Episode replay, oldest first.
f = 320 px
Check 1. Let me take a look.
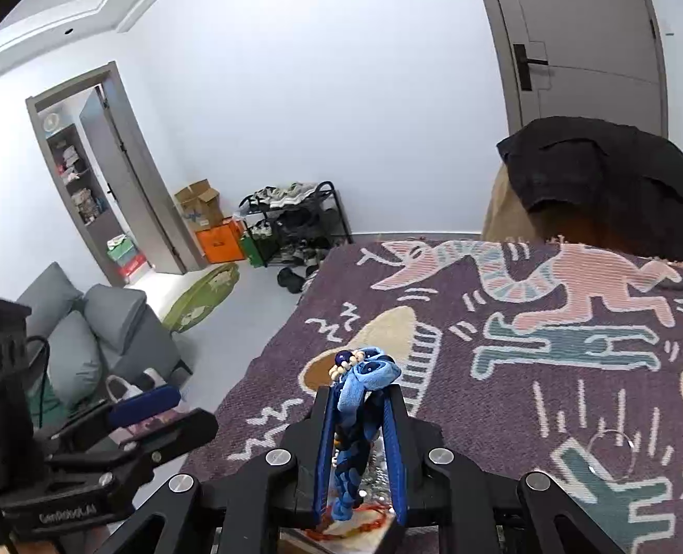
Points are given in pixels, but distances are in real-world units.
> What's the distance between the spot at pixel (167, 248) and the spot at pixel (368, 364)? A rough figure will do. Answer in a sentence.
I'd say 3.0 m.
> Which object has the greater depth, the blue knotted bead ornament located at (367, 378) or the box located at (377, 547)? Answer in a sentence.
The farther one is the box.
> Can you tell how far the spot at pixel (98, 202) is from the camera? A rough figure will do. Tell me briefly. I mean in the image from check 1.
Around 2.7 m.
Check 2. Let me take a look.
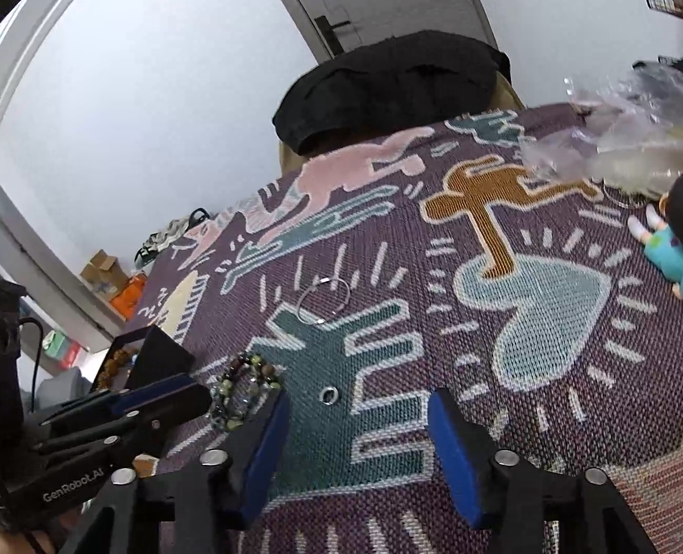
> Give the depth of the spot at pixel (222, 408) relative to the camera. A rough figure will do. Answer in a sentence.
The depth is 0.2 m.
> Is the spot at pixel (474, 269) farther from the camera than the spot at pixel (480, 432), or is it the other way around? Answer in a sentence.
The spot at pixel (474, 269) is deeper.
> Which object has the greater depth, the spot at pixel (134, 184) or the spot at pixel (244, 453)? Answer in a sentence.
The spot at pixel (134, 184) is further away.
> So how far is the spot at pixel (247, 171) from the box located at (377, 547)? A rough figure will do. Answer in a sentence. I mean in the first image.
It comes to 2.2 m.
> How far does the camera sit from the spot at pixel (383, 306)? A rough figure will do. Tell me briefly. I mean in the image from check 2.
Approximately 0.2 m.
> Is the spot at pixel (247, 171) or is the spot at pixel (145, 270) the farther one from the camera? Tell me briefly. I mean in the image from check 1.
Probably the spot at pixel (145, 270).
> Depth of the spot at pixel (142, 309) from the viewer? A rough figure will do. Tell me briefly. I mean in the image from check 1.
1.3 m or so.
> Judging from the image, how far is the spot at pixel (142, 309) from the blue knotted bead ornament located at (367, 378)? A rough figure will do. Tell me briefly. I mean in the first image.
About 1.5 m apart.
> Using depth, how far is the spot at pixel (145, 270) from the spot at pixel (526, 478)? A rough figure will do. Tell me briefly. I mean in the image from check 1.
3.8 m
